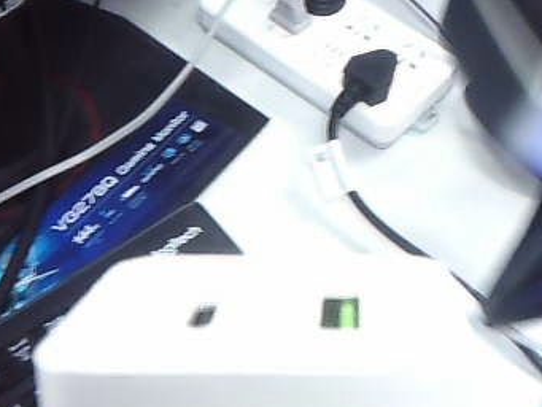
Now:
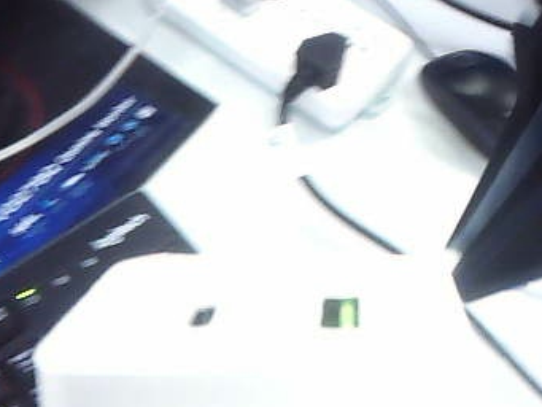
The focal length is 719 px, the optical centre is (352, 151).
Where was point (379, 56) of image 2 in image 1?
[427, 73]
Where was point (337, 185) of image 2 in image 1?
[385, 200]
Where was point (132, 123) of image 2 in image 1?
[186, 137]
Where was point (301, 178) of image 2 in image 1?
[348, 194]
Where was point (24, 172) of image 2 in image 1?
[83, 184]
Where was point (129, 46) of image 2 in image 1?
[184, 62]
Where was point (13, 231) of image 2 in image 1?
[73, 240]
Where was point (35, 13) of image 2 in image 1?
[94, 30]
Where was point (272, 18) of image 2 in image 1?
[322, 35]
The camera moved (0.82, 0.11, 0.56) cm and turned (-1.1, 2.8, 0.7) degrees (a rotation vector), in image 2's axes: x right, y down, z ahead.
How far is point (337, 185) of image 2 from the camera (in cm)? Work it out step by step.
Match in image 1: (385, 200)
Lens distortion: small
Corrected for the turn = (385, 200) rotated by (1.1, -2.8, -0.7) degrees = (350, 186)
Shift in x = 350 - 337 = 13 px
Pixels from centre = 350 - 352 = -2 px
Depth = (focal length * move right - pixels from centre * move ahead) / shift = (719 * 0.82 - (-2) * 0.56) / 13 = (589.58 - (-1.12)) / 13 = 590.7 / 13 = 45.4 cm
